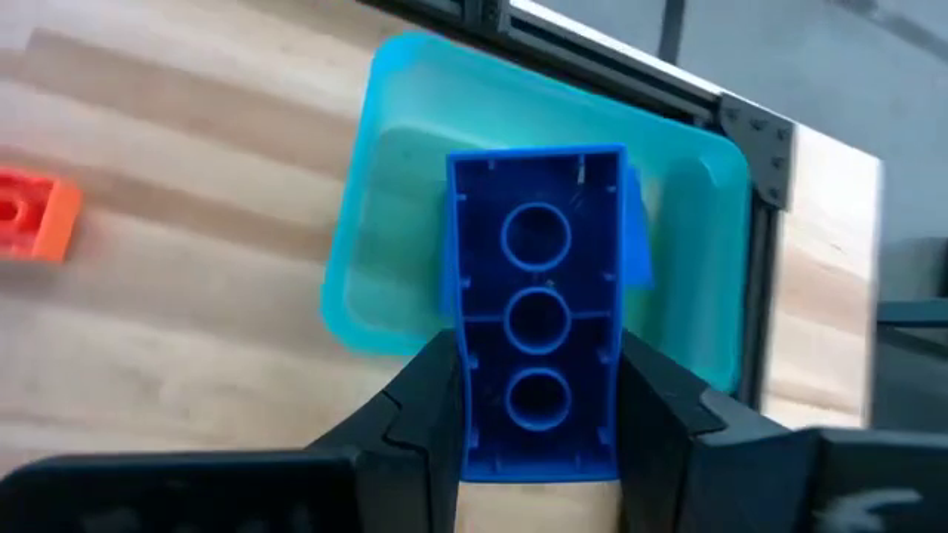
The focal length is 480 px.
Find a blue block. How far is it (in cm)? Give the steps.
Pixel: (541, 219)
Endpoints: (540, 149), (556, 479)
Apparent size = √((556 − 540)² + (479 − 149)²) = 330 px
Physical size ≈ 6.2 cm
Distance = focal length × physical size / apparent size = 480 × 6.2 / 330 = 9.0 cm
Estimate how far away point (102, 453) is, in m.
0.202
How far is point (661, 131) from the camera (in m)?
0.241
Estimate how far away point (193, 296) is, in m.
0.220
